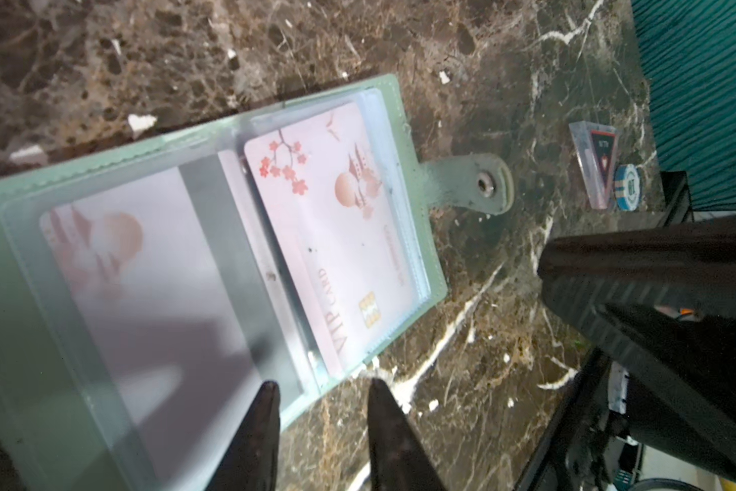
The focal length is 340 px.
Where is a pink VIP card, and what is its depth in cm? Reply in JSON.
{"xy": [315, 167], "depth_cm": 12.9}
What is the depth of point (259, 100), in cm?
12.6
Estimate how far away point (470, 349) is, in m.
0.19
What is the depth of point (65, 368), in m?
0.09
